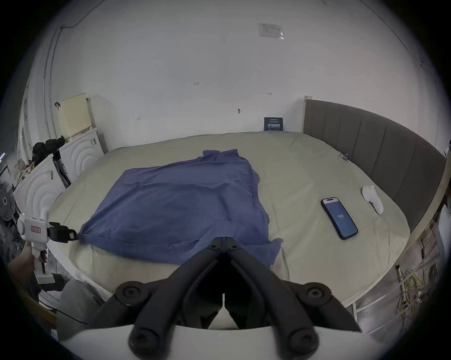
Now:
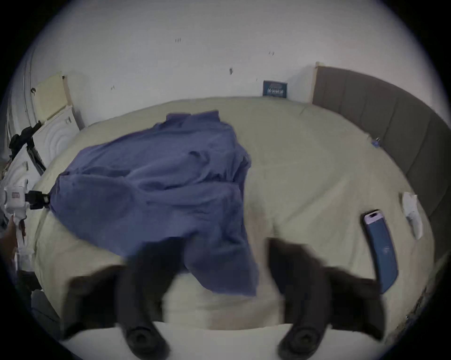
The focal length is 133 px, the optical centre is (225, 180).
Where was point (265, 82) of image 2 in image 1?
[265, 118]
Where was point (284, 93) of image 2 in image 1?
[281, 126]
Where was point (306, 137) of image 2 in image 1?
[291, 163]
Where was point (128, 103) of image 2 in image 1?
[153, 133]
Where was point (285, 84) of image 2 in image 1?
[281, 118]
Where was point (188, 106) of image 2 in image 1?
[210, 142]
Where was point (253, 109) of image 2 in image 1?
[258, 145]
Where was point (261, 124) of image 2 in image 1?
[264, 156]
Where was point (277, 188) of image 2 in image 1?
[273, 190]
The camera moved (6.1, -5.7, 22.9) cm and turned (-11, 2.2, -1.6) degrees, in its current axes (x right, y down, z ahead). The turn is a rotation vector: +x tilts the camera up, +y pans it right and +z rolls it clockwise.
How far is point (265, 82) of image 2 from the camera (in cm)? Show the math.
Same point in image 1: (265, 118)
Lens distortion: too large to triangulate
Estimated depth ≈ 74.0 cm
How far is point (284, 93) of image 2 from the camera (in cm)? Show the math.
Same point in image 1: (281, 126)
Lens distortion: too large to triangulate
Estimated depth ≈ 77.7 cm
